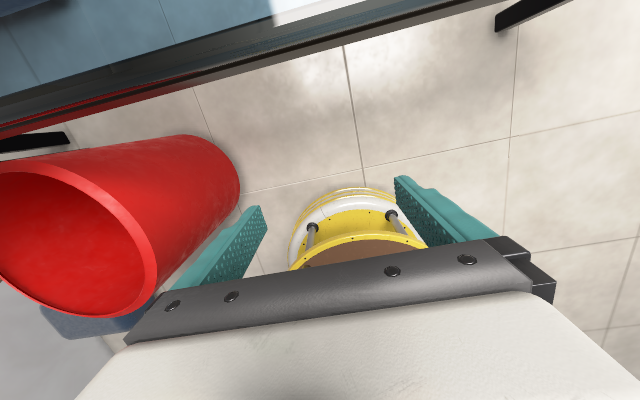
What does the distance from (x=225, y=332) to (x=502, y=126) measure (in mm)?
1173

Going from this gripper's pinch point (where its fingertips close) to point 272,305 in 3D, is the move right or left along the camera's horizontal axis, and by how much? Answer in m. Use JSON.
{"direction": "left", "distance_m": 0.019}

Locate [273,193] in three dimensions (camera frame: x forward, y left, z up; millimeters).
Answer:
(1035, 215, 30)

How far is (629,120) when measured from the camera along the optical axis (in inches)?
34.31

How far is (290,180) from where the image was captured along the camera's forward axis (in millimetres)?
1009

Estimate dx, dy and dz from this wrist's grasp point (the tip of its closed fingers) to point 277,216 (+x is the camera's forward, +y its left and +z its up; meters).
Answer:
(0.892, 0.210, -0.076)

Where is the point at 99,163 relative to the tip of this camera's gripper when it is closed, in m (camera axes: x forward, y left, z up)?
(0.317, 0.500, 0.086)

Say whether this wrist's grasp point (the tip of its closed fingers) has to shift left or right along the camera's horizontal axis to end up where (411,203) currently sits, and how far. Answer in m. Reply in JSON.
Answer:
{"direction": "right", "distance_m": 0.051}

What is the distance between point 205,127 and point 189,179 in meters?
0.359

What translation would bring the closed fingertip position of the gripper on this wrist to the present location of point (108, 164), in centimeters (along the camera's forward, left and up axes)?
(32.9, 49.1, 8.5)

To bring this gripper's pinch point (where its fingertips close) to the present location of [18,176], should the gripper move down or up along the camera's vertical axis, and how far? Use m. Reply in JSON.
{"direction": "up", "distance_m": 0.059}

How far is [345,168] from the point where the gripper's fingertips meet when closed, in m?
0.814

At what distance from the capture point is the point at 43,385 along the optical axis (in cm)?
115.5

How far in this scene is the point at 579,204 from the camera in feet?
3.291

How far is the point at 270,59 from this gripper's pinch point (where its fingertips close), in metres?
0.184

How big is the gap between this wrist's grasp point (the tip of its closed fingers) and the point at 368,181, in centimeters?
84.4

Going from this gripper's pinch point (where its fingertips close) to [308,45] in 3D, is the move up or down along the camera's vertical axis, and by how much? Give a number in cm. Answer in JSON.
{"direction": "up", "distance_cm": 16.6}

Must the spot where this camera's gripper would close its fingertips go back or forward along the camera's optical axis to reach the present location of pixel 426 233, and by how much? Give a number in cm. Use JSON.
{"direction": "back", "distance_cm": 6.2}

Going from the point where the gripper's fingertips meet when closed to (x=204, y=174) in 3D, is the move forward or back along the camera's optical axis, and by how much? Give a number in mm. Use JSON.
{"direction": "forward", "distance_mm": 574}

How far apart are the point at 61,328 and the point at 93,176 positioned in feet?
4.016
